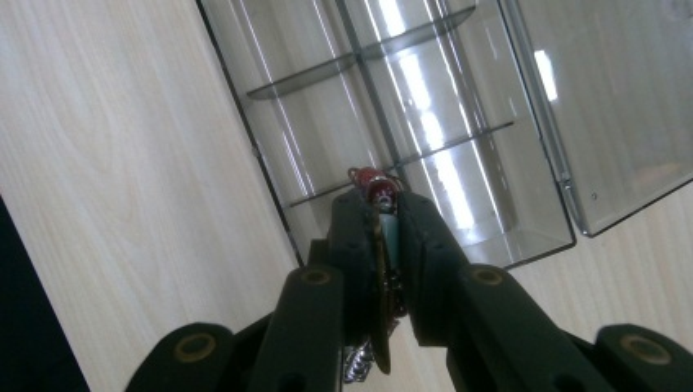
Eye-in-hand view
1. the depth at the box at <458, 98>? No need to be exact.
8 inches.
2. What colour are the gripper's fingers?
The gripper's fingers are black.
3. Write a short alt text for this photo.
A dark gripper holds a small shiny object over an open, see-through box with compartments.
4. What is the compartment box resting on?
A wood-grain surface
